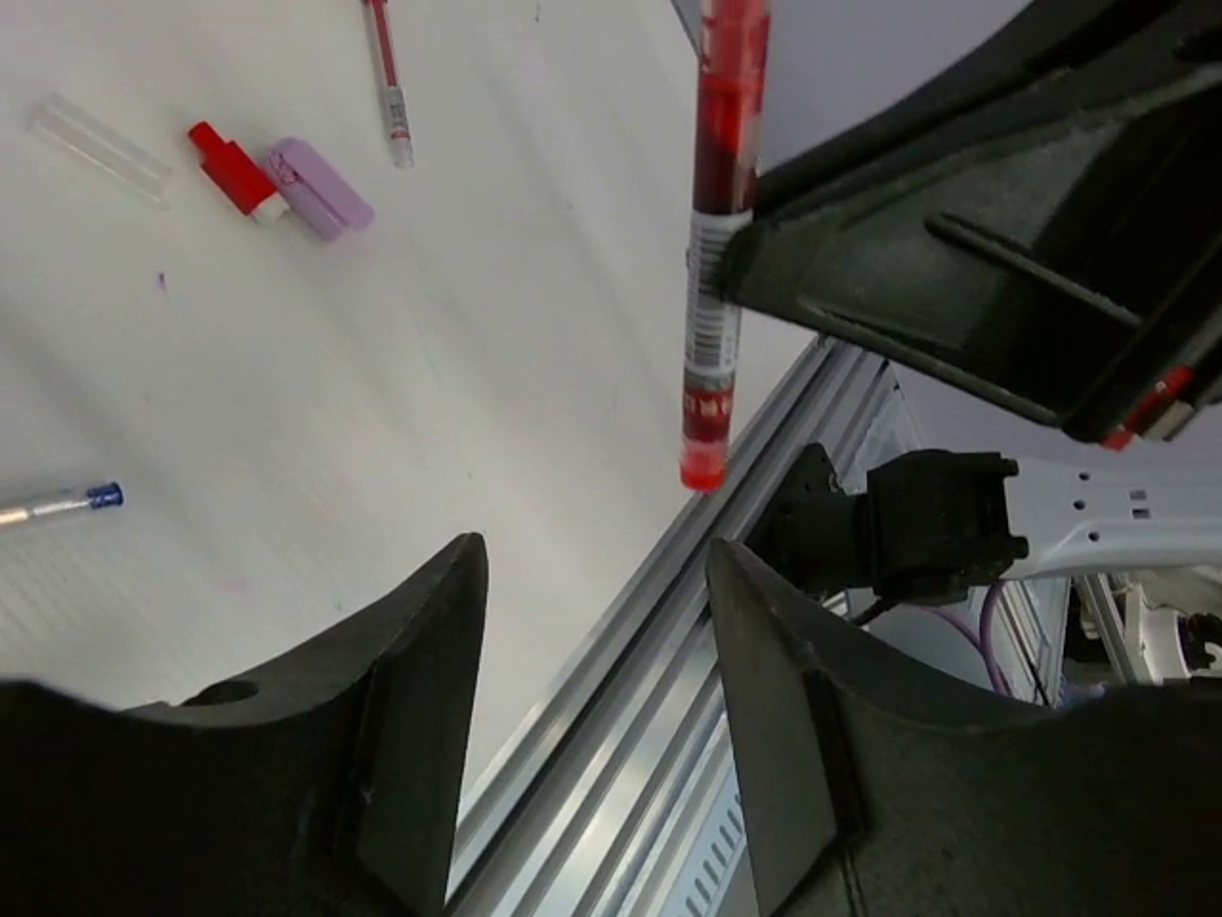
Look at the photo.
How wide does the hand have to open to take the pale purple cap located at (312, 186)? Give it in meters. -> roughly 0.023 metres
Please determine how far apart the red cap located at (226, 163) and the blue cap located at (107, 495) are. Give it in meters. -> Roughly 0.133 metres in a straight line.
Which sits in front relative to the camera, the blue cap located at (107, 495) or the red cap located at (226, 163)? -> Looks like the blue cap.
